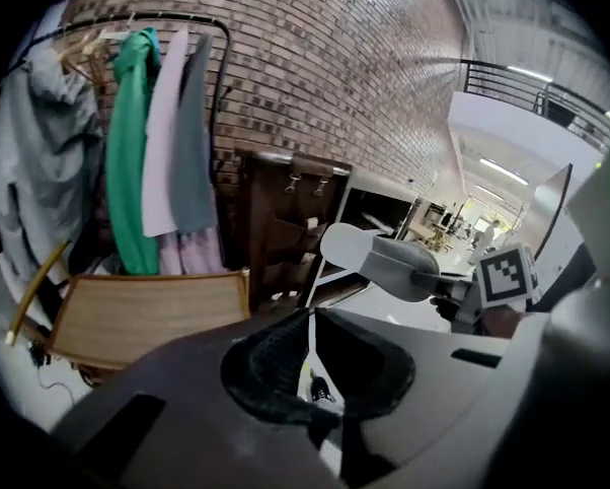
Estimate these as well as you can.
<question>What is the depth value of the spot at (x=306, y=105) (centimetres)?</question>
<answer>It's about 70.6 centimetres away.</answer>
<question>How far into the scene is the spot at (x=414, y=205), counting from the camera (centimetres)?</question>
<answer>Somewhere near 100.9 centimetres.</answer>
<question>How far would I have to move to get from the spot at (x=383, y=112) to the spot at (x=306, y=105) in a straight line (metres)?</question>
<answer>It's about 0.794 metres.</answer>
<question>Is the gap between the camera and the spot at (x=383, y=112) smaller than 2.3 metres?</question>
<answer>yep</answer>
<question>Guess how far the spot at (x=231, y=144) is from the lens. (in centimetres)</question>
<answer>Its depth is about 65.8 centimetres.</answer>
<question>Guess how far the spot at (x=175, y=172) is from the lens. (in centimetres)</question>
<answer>I'd estimate 28.2 centimetres.</answer>
